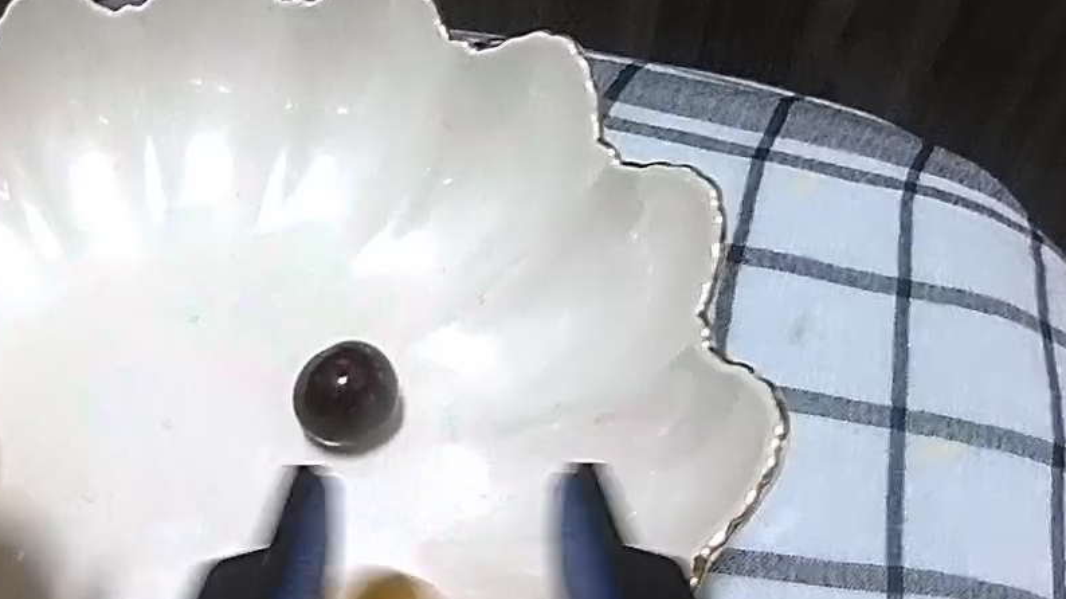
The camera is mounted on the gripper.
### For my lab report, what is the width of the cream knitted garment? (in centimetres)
not in this picture

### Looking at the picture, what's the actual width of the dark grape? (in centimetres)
2.9 centimetres

